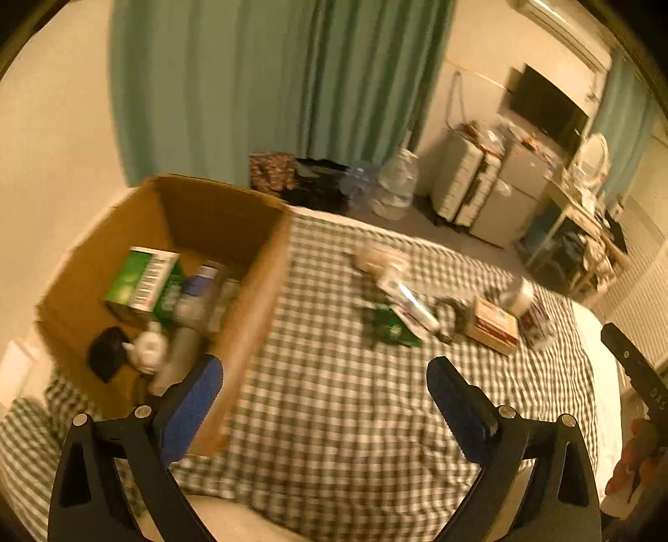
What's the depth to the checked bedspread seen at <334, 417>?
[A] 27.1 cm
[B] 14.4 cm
[A]
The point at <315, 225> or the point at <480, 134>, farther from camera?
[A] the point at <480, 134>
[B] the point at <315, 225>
[A]
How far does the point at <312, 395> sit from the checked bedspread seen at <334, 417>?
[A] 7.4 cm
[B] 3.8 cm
[B]
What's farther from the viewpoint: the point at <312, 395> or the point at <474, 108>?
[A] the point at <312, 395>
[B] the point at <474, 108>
[B]
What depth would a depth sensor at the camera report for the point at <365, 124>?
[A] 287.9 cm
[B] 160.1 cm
[B]
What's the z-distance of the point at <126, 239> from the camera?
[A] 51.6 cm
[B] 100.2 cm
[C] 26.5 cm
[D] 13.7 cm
[C]
